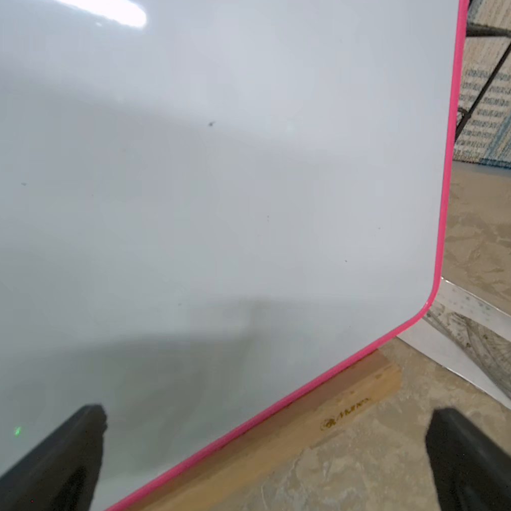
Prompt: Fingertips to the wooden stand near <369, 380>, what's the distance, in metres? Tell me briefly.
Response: Something like 0.127 meters.

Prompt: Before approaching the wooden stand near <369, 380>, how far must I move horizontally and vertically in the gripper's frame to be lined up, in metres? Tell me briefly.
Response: It's 0.058 meters to the right and 0.078 meters down.

